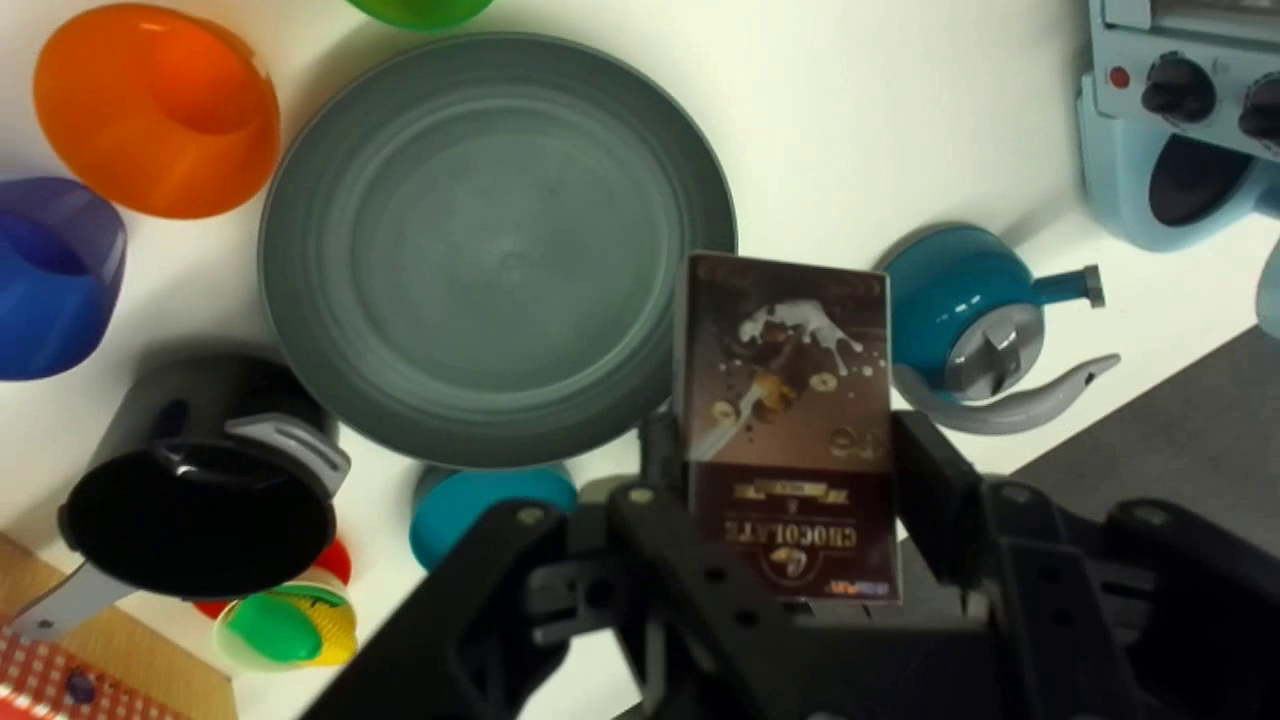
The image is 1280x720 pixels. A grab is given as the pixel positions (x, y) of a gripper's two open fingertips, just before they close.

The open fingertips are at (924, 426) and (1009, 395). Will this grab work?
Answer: No

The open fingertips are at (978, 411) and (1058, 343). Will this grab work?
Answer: No

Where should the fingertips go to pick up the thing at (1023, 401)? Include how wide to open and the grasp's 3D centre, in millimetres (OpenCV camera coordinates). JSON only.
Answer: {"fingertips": [[969, 372], [975, 441]], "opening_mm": 60, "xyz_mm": [203, 29, 450]}

